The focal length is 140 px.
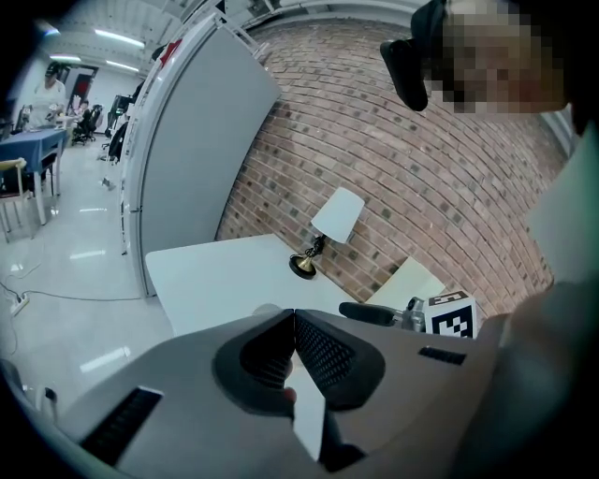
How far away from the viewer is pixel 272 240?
0.726 m

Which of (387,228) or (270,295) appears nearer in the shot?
(270,295)

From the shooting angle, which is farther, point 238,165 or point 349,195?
point 238,165

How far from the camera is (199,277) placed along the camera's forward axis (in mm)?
328

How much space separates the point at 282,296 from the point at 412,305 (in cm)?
36.3

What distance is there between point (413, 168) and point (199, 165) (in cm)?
97.7

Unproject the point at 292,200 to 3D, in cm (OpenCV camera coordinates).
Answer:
(-3.1, -20.7, 73.1)

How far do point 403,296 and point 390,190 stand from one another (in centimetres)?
44.0

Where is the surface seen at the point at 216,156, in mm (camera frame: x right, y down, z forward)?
(-417, -425, 601)

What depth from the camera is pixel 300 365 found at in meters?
0.261

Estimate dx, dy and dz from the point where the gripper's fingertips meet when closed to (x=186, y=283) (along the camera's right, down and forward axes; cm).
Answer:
(-28.6, 5.5, 18.0)

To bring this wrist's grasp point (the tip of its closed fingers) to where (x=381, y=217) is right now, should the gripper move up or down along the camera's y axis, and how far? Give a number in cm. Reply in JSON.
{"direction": "up", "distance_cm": 15.1}

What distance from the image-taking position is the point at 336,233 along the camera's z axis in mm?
499

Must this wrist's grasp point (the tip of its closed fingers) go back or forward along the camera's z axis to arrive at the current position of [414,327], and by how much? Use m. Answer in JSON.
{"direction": "forward", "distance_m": 0.020}

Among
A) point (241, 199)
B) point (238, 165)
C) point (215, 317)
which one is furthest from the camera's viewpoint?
point (241, 199)

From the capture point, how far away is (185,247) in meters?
0.375

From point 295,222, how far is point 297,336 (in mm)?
667

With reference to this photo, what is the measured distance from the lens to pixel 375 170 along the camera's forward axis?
1.778 ft

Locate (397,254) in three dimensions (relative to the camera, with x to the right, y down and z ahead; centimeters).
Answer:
(44.1, 6.9, 55.2)

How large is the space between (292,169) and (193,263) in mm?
630

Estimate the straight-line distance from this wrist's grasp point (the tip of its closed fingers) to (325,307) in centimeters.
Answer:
44.3

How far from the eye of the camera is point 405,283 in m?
0.479

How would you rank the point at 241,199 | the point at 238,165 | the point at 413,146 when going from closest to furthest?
the point at 413,146
the point at 238,165
the point at 241,199

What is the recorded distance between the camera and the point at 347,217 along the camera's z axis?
1.634ft

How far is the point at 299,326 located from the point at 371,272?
62.5cm

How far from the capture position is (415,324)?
5.24 inches

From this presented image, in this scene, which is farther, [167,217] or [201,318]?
[167,217]
